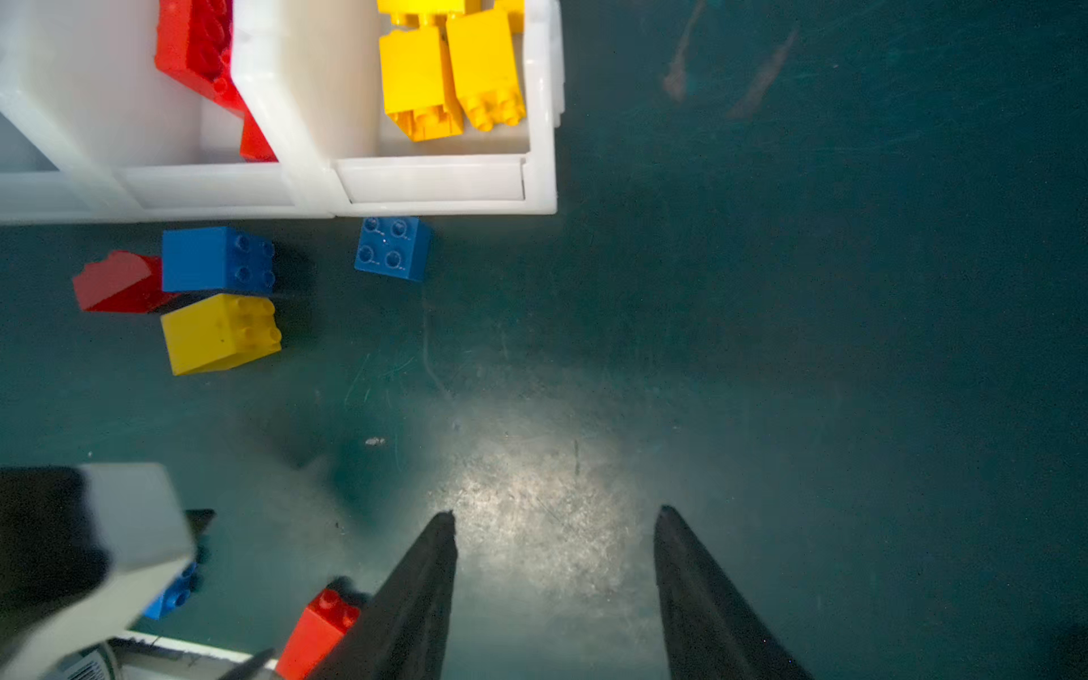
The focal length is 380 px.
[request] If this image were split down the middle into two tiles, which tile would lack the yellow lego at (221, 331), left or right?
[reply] Right.
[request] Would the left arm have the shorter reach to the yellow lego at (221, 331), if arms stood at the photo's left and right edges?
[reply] Yes.
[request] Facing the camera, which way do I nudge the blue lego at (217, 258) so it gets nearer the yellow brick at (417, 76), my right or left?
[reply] Left.
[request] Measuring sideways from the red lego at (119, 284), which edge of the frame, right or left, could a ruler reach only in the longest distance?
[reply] Right.
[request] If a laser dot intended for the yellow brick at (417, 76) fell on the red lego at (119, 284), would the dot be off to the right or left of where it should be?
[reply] Left.
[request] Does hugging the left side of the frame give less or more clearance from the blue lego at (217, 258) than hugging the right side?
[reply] Less.
